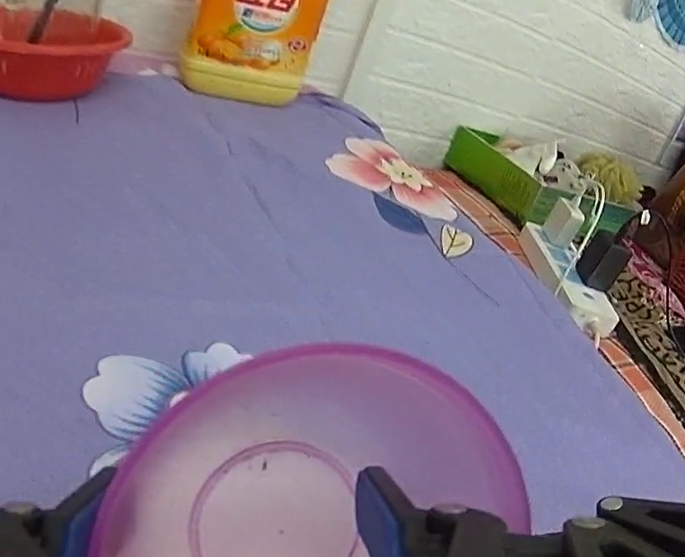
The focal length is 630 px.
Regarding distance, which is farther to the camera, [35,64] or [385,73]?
[385,73]

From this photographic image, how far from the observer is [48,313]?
306 millimetres

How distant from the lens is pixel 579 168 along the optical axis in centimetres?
98.9

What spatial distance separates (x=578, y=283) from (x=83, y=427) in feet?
2.071

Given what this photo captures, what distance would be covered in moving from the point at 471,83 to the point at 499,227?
264 millimetres

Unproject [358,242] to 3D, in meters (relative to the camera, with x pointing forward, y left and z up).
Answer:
(0.489, -0.013, 0.028)

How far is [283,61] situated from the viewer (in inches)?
26.81

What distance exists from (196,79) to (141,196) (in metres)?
0.276

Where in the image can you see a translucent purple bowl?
[310, 442]

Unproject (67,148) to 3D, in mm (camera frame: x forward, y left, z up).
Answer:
(466, 219, 109)

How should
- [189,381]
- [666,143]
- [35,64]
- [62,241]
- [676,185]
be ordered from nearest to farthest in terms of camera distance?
1. [189,381]
2. [62,241]
3. [35,64]
4. [676,185]
5. [666,143]

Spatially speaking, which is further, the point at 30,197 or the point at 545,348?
the point at 545,348

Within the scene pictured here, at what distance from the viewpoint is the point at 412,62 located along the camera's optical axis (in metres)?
0.893

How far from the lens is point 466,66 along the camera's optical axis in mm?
939

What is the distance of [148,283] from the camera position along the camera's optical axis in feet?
1.171

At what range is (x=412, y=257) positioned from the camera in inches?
19.51

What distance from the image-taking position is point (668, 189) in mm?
1047

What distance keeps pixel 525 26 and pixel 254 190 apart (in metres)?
0.658
